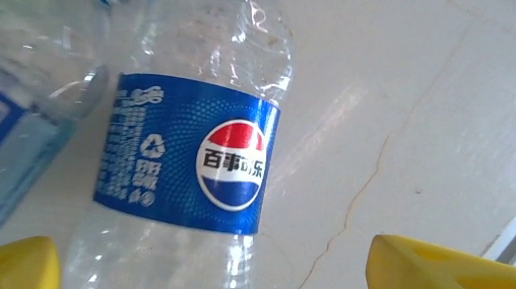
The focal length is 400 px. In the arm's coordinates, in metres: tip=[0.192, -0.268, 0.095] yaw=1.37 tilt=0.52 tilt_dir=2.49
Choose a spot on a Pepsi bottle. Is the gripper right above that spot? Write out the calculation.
Pepsi bottle: pixel (185, 170)
Spot straight below the gripper: (197, 235)
Offset right in the image ≈ -0.003 m
Offset up in the image ≈ 0.019 m
Image right, in the arm's axes = (cos(yaw), sin(yaw)) = (cos(1.37), sin(1.37)) = (0.199, 0.980)
Image up, in the arm's axes = (-sin(yaw), cos(yaw)) = (-0.980, 0.199)
Move = offset right × image right + offset up × image up = -0.003 × (0.199, 0.980) + 0.019 × (-0.980, 0.199) = (-0.019, 0.001) m
Goal = tip + move = (0.192, -0.268) + (-0.019, 0.001) = (0.173, -0.267) m
Distance to move = √((-0.019)² + 0.001²) = 0.019 m
Lined up (within 0.02 m)? 0.019 < 0.02, so yes
